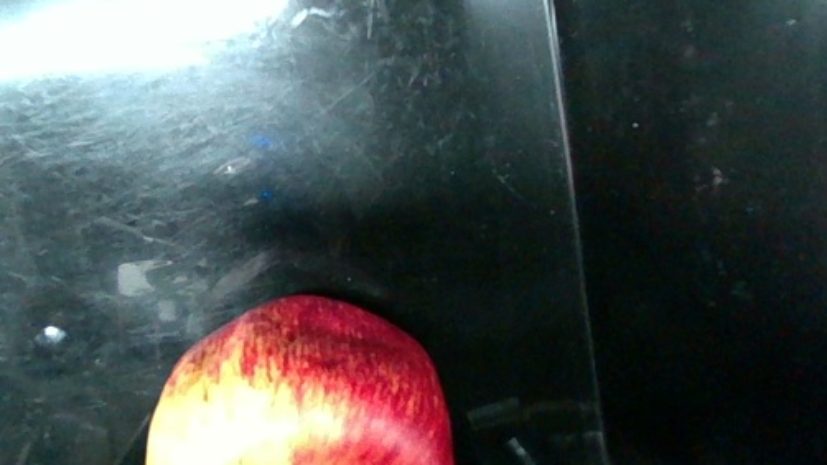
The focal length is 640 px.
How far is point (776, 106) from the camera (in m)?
0.110
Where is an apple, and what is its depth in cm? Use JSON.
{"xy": [302, 454], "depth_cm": 11.5}
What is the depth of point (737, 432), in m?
0.138
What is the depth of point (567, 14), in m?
0.169
